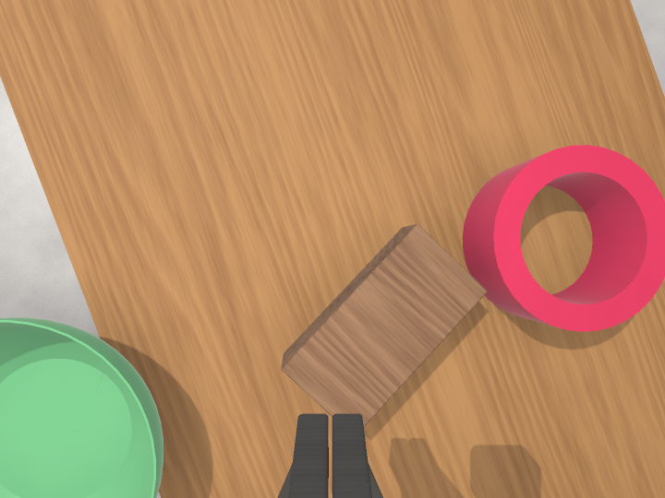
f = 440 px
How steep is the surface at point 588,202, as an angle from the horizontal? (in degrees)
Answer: 90
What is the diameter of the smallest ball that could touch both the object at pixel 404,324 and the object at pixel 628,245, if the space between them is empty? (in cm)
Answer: 0.8
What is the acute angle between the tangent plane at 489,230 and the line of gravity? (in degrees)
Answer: 1
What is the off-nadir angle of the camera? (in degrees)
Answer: 4
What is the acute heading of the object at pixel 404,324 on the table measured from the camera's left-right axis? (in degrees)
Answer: 46
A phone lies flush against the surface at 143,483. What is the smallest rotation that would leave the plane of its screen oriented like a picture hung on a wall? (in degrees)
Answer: 40
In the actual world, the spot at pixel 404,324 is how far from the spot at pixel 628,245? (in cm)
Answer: 14.8
